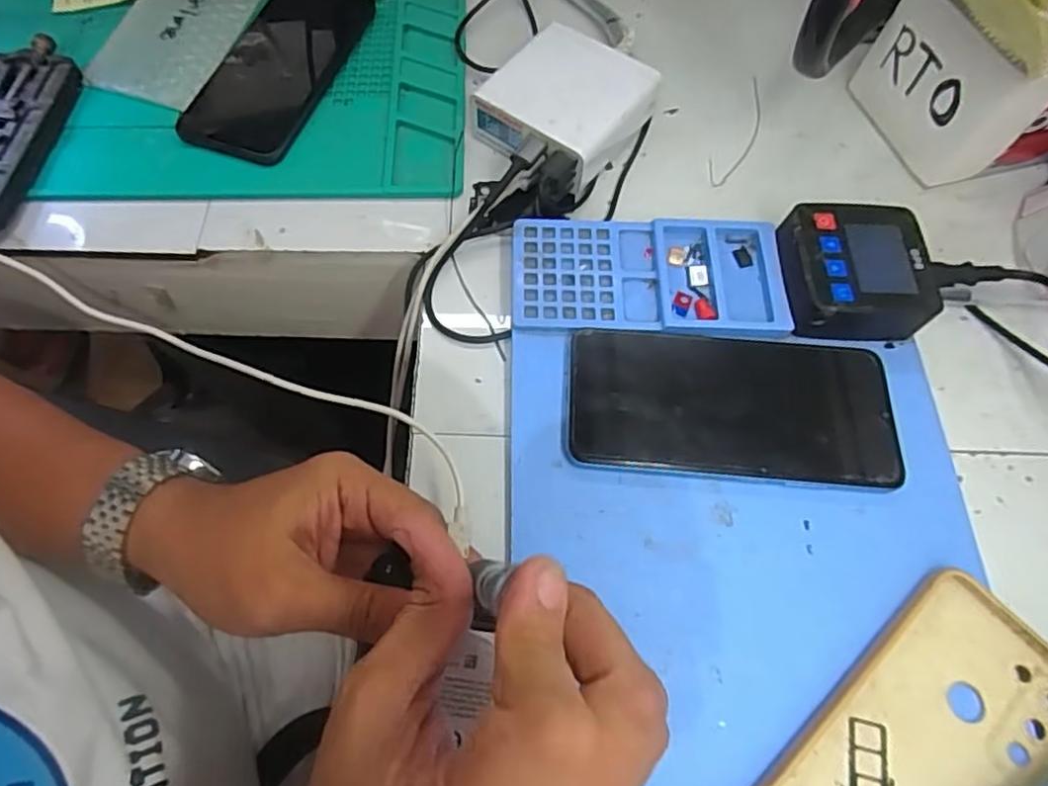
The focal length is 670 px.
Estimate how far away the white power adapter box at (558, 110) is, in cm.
42.6
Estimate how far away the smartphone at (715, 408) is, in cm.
34.5
